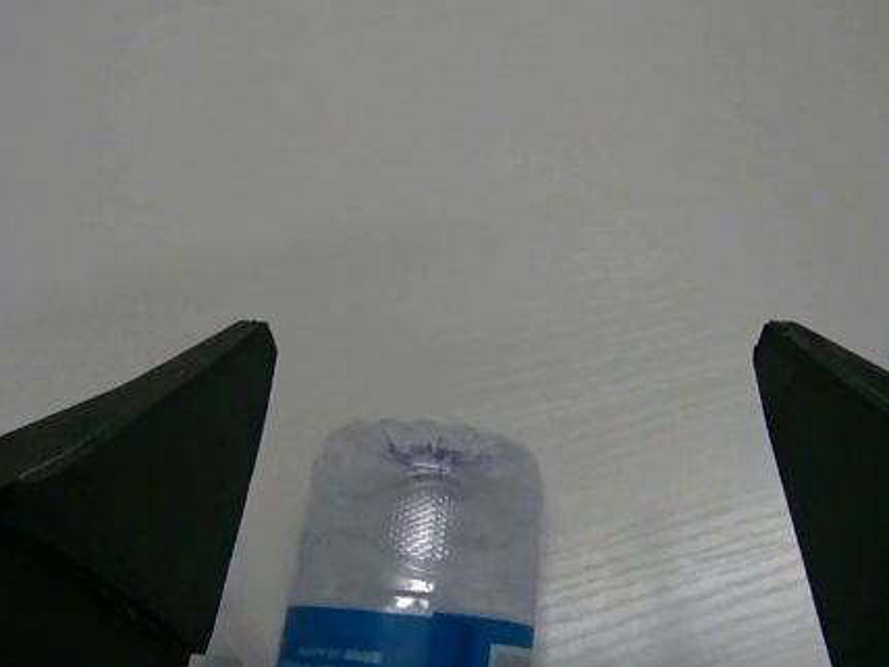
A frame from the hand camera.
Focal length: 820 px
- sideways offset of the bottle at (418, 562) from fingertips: left: 23 mm
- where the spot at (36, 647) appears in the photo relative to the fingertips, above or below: below
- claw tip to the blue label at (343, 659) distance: 86 mm
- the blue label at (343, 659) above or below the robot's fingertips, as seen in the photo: below
